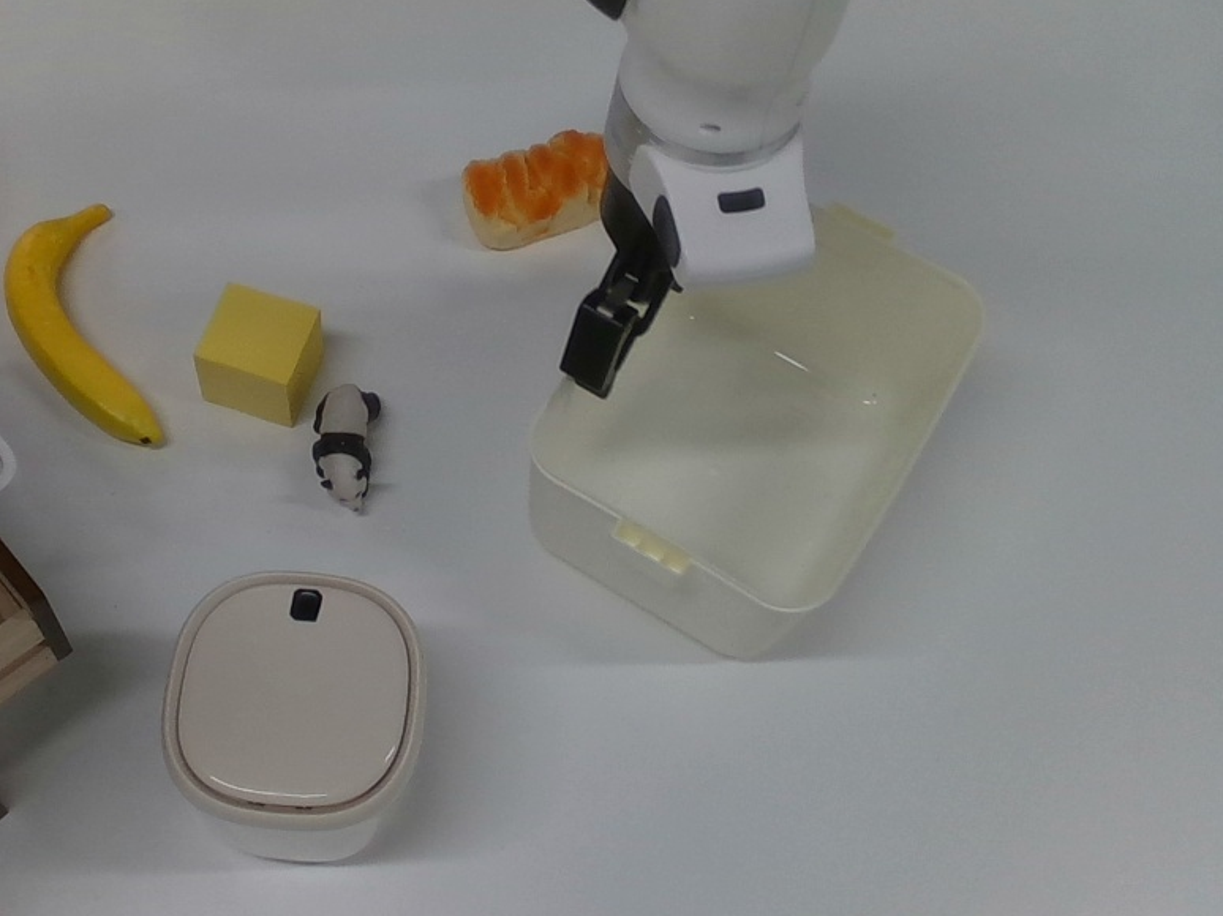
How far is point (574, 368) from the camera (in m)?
0.770
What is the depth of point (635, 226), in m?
0.705
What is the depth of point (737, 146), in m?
0.626
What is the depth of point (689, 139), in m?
0.628
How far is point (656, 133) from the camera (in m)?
0.634
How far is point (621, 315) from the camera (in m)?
0.726
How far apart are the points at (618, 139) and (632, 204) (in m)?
0.040
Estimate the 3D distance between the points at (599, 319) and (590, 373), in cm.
4.5
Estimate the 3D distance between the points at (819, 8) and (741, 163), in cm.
9.2
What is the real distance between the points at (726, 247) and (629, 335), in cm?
14.1
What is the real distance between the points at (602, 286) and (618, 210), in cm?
6.7
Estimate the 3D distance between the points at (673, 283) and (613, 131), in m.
0.113
